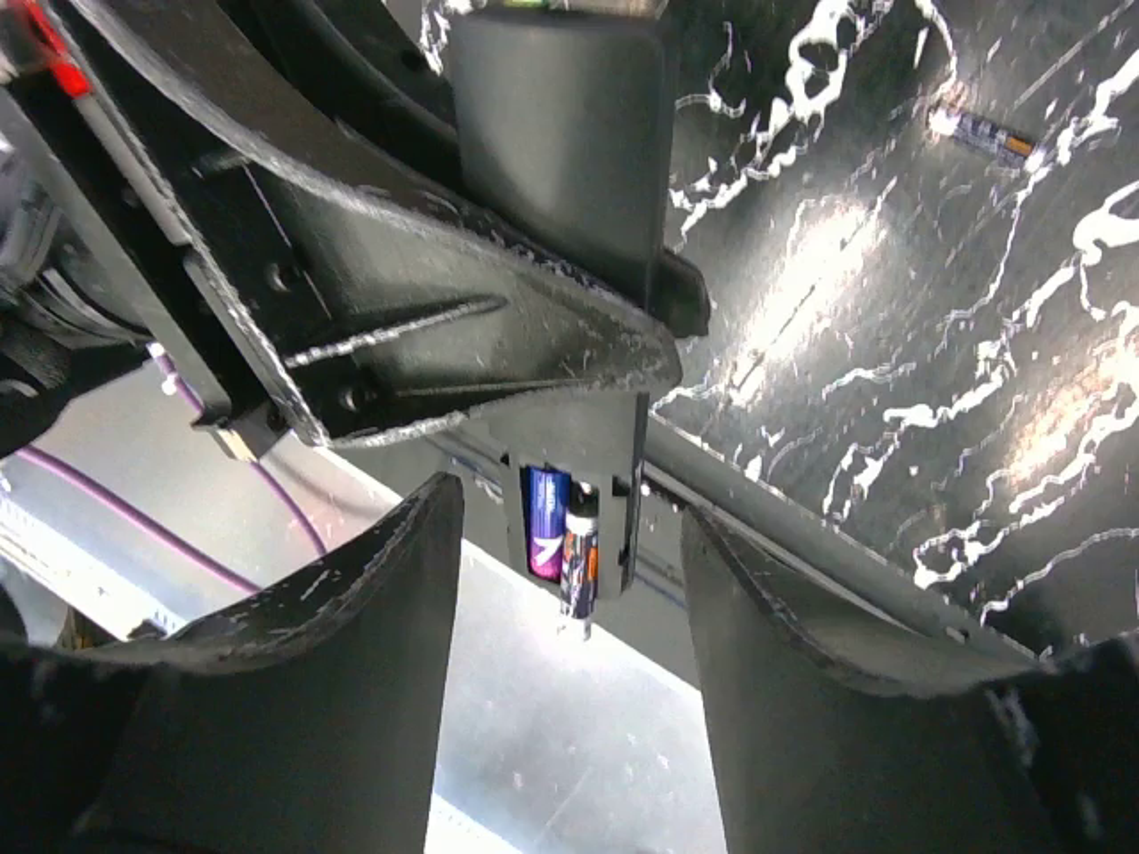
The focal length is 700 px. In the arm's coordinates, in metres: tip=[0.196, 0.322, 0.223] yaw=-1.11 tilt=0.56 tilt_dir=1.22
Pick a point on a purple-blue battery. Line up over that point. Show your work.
Purple-blue battery: at (547, 484)
Where the gripper would land: (604, 477)
Error right in the image ≈ -0.017 m
Error up in the image ≈ -0.006 m
Image right, in the arm's axes = (cos(yaw), sin(yaw)) = (cos(-1.11), sin(-1.11)) = (0.445, -0.896)
Image up, in the arm's axes = (-sin(yaw), cos(yaw)) = (0.896, 0.445)
Move = error right × image right + error up × image up = -0.017 × (0.445, -0.896) + (-0.006) × (0.896, 0.445) = (-0.013, 0.013) m
Target = tip + move = (0.196, 0.322) + (-0.013, 0.013) = (0.183, 0.335) m
Distance to move = √((-0.013)² + 0.013²) = 0.018 m
Lined up before moving (within 0.02 m)? 0.018 < 0.02, so yes
